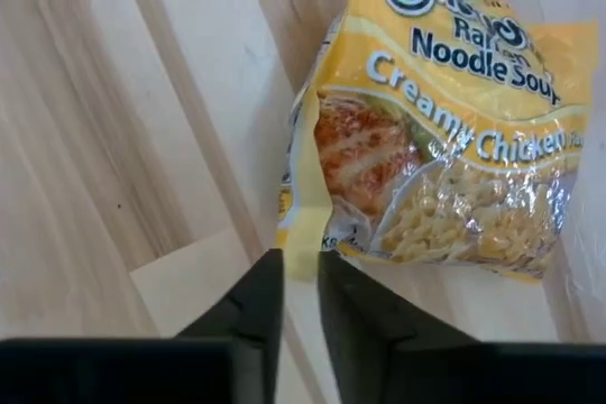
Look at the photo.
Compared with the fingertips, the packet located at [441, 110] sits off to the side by 43 mm to the right.
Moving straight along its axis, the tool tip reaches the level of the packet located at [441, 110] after 18 mm.
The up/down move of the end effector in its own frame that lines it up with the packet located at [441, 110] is 43 mm up.
